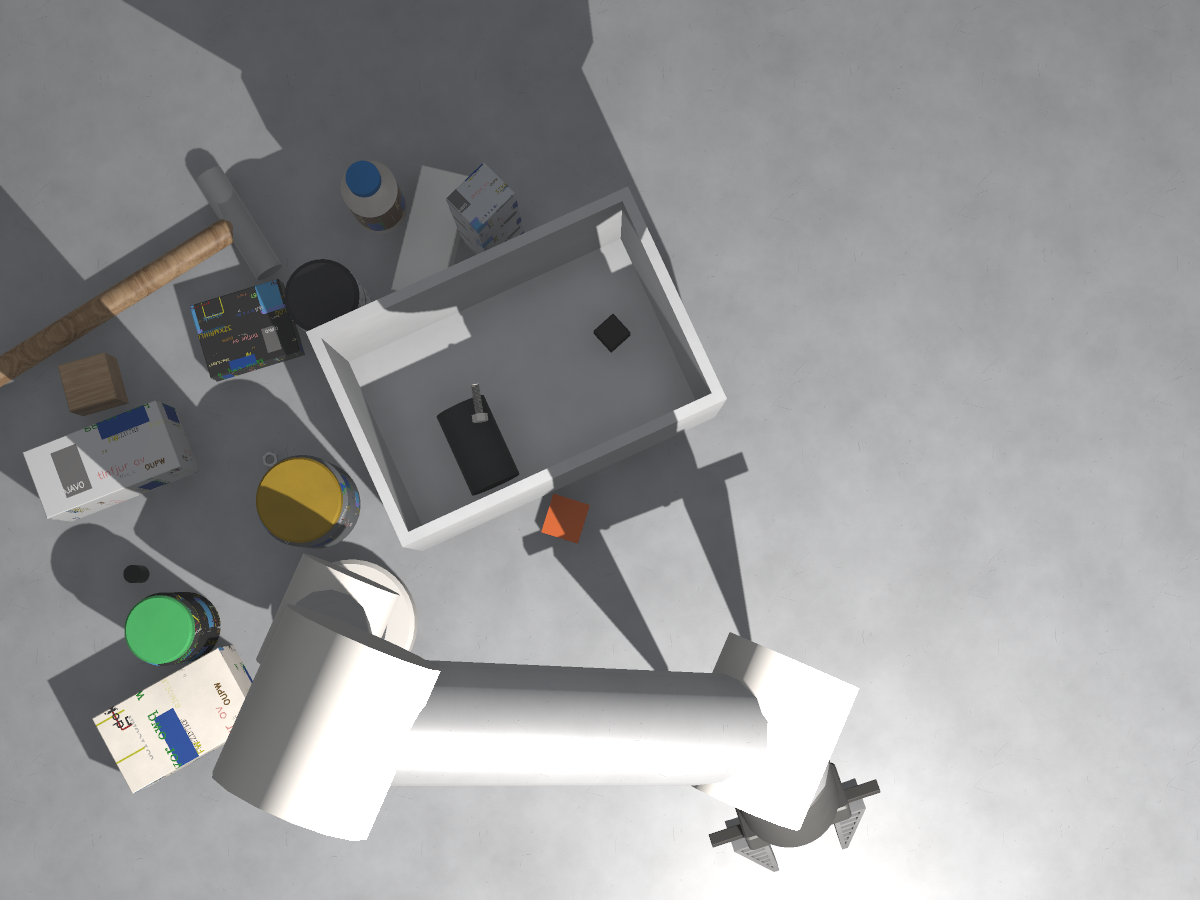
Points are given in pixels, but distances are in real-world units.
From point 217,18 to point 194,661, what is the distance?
611 millimetres

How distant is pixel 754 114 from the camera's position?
170.9 centimetres

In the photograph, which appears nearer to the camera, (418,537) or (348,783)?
(348,783)

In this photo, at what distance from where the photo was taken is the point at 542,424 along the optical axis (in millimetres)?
1685

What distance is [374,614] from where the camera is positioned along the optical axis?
148.3 cm

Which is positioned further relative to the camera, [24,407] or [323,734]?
[24,407]

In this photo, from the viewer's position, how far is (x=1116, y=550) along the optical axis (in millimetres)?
1678

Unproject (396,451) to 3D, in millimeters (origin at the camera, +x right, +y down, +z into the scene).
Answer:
(-190, 1, 1683)

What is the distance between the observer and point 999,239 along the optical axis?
1.700 m

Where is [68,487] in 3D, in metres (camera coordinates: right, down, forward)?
(-0.475, 0.033, 1.608)

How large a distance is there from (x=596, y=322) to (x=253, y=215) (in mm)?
340

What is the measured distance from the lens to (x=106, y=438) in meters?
1.611

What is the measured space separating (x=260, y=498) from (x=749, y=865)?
1.830 ft

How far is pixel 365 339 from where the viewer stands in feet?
5.313

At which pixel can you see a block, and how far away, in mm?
(429,229), 1667 mm

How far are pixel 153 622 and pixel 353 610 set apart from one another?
315 mm

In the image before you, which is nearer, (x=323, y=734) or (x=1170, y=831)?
(x=323, y=734)

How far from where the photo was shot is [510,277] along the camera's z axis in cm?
164.1
